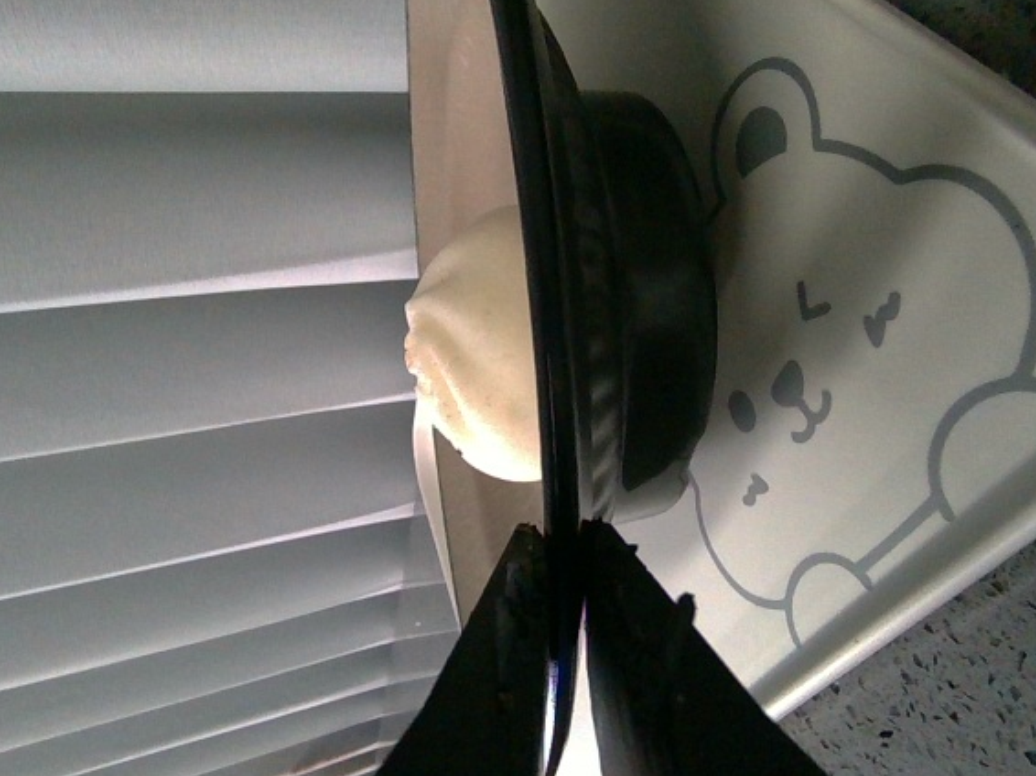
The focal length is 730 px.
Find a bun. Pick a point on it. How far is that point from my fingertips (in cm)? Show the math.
Where the fingertips would meet: at (540, 545), depth ≈ 10.0 cm
Bun: at (474, 365), depth ≈ 15.8 cm
Forward = object depth - fingertip depth = 15.8 - 10.0 = 5.8 cm
Right of the fingertips ≈ -1.0 cm
Down from the fingertips ≈ -2.6 cm
Distance = √(forward² + right² + down²) = √(5.8² + (-1.0)² + (-2.6)²) = 6.4 cm
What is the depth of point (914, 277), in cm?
11.9
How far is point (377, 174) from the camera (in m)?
0.367
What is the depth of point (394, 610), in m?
0.775
